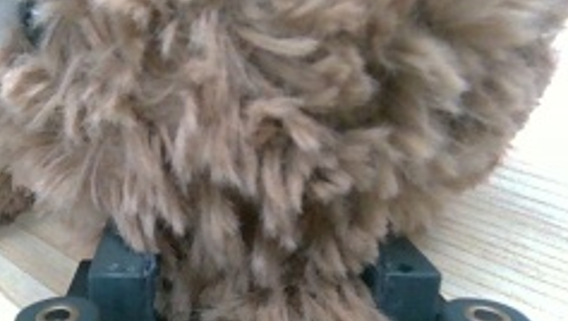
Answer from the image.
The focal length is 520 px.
What is the Euclidean distance between pixel (x=10, y=80) and the brown plush bear near (x=264, y=130), in millimeters?
~34 mm.

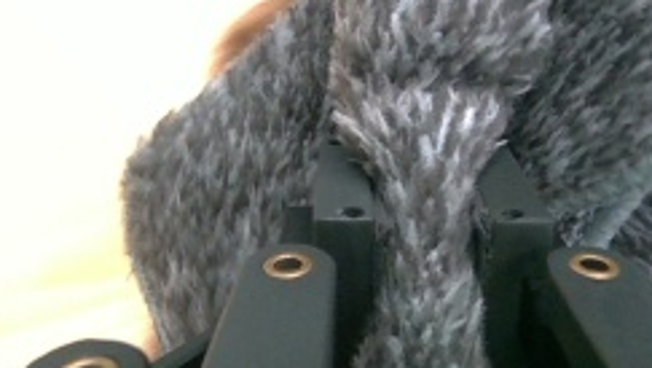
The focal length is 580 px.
What is the Euclidean distance between pixel (x=524, y=130) and the grey garment near (x=433, y=216), in millimeters?
~35 mm.

